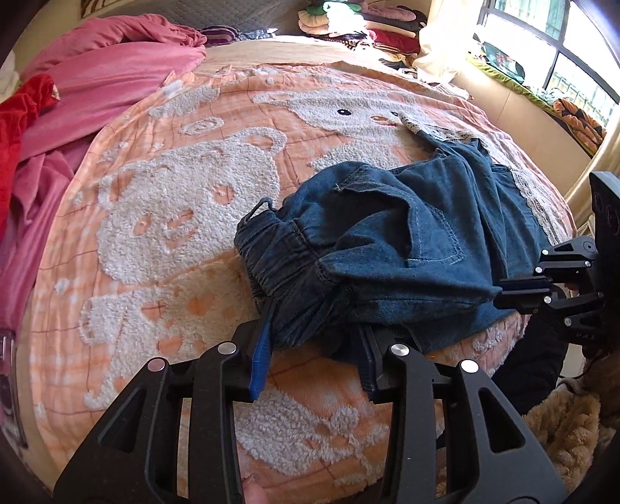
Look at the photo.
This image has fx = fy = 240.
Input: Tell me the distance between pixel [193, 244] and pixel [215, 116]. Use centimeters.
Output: Roughly 27.2 centimeters.
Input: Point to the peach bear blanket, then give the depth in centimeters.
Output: [174, 202], 21.3 centimeters
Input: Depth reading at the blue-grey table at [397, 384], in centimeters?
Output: I can't see the blue-grey table here.
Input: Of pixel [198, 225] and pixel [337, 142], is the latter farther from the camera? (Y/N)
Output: Y.
